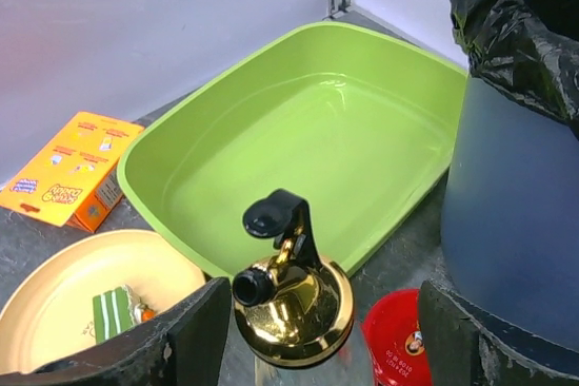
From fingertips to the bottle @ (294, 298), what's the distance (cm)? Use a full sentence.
Right now, the bottle @ (294, 298) is 4.5 centimetres from the gripper tips.

